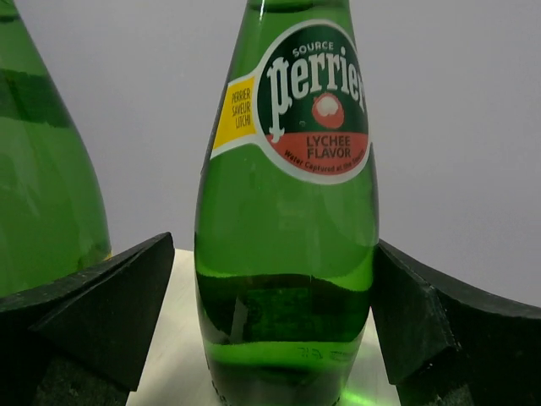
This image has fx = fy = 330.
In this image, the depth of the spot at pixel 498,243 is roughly 310 mm.
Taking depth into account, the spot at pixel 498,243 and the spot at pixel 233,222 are 307 mm apart.
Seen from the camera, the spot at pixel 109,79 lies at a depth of 409 mm.
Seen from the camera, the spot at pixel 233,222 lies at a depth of 100 mm.
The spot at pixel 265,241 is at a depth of 98 mm.
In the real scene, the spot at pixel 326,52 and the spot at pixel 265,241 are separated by 56 mm, point to point.
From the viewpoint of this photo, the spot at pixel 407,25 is 284 mm away.
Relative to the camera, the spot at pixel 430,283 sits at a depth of 87 mm.
